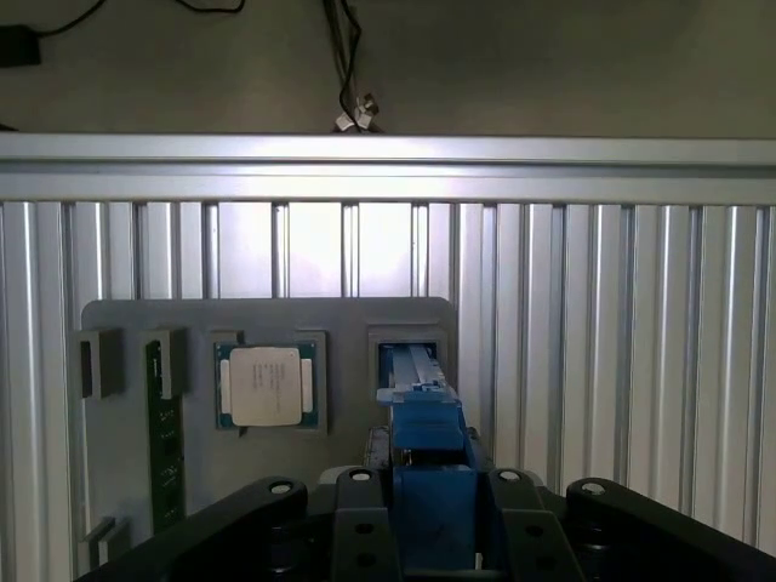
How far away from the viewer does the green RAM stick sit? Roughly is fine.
Looks like 10 inches.
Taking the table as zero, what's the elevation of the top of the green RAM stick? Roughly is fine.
Its top is 1 inch up.
